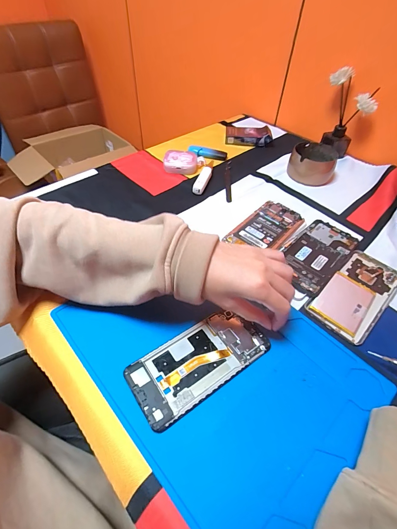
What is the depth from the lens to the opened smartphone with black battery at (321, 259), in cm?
40.4
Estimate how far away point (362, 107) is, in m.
0.544
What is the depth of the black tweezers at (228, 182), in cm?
53.4
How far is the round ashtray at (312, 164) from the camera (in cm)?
55.2
